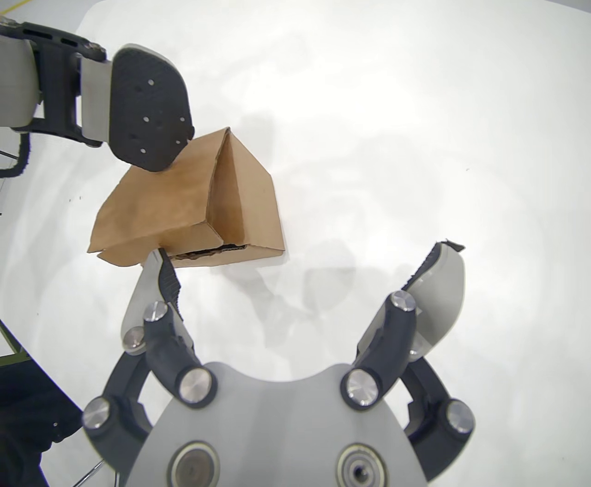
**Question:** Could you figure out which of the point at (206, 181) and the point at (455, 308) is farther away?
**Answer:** The point at (206, 181)

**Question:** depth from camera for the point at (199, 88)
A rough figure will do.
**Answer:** Roughly 266 mm

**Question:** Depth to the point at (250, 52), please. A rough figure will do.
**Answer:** Roughly 250 mm

